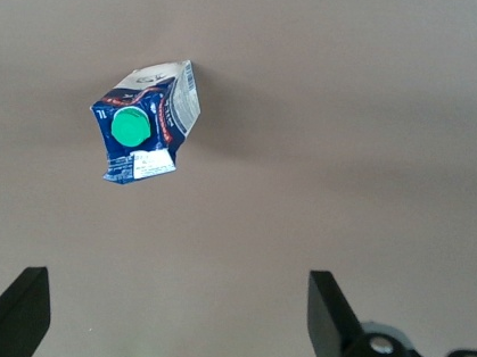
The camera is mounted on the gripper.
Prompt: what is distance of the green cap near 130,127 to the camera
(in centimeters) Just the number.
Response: 37.7

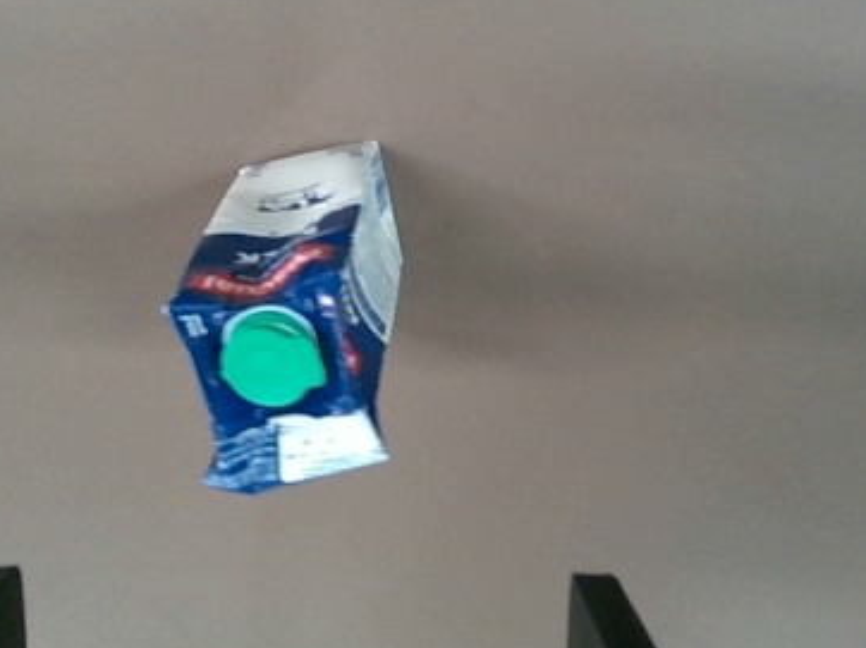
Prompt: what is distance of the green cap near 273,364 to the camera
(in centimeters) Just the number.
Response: 31.8

